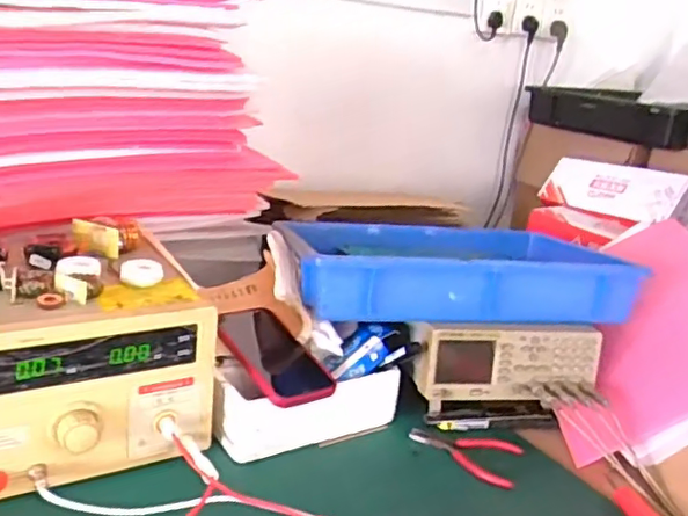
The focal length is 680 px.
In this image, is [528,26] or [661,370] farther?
[528,26]

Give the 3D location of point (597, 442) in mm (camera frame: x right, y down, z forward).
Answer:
(271, 197, 733)

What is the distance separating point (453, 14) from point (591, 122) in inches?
13.78

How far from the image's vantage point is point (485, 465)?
0.750 metres

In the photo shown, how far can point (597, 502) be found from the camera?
27.97 inches

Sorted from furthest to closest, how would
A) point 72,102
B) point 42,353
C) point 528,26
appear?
1. point 528,26
2. point 72,102
3. point 42,353

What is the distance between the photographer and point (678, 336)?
102.2cm

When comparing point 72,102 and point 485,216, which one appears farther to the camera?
point 485,216

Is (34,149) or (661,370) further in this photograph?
(661,370)

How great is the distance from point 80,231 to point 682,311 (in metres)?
0.823

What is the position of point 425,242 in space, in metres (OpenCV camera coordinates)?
(0.119, -0.022, 0.994)

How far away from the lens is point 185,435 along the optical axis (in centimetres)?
68.8

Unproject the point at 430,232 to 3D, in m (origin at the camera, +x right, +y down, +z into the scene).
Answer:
(0.125, -0.037, 0.995)

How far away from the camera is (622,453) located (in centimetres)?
72.6

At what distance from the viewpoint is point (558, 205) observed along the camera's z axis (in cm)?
124.5

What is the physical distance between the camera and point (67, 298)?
63.3cm

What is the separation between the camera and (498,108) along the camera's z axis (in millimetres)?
1510

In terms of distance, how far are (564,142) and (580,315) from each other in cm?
67.2

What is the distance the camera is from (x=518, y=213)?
1.578 metres

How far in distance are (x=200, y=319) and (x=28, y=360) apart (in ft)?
0.508

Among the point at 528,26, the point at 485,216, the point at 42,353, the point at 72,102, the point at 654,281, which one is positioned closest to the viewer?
the point at 42,353

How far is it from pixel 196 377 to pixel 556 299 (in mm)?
427

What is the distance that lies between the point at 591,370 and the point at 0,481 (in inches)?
24.84
